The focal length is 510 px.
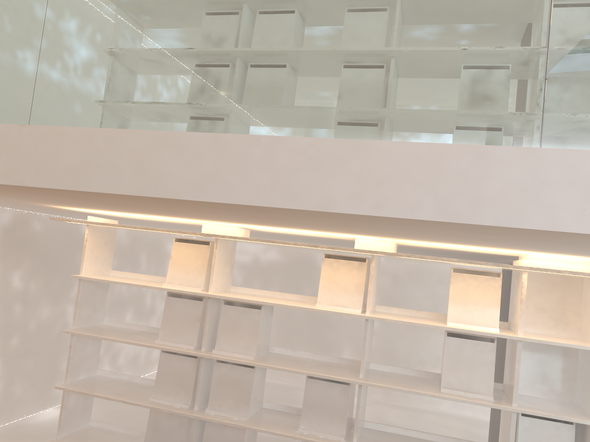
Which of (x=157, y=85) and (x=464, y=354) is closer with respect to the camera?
(x=157, y=85)

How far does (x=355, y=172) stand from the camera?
1502 mm

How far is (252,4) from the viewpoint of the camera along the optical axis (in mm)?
1767

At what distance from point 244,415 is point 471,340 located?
1.28 metres

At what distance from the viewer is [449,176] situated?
143 centimetres

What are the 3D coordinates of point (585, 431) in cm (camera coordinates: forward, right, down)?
(241, 137, 99)

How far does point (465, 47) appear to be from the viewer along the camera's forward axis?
156 centimetres

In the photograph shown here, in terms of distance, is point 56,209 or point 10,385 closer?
point 56,209

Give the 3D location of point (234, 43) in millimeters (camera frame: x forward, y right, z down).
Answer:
(1770, -209, -616)

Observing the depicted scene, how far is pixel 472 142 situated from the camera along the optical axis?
1529mm

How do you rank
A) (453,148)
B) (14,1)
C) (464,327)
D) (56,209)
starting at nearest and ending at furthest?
(453,148), (14,1), (464,327), (56,209)

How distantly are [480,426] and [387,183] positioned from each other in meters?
5.37

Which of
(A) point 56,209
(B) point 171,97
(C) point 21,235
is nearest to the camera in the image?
(B) point 171,97

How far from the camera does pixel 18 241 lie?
4.32m

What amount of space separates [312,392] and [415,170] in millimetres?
1691

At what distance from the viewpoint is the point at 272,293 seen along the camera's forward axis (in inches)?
123

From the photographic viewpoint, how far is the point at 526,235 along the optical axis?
5.11 ft

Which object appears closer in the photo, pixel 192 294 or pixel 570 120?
pixel 570 120

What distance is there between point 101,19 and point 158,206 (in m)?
0.74

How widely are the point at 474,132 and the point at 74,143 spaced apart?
133 centimetres

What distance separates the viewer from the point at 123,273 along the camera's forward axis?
3.40 meters

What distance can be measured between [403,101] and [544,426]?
1.82 m

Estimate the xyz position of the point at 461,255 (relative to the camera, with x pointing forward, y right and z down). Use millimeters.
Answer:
(3456, 1128, 232)
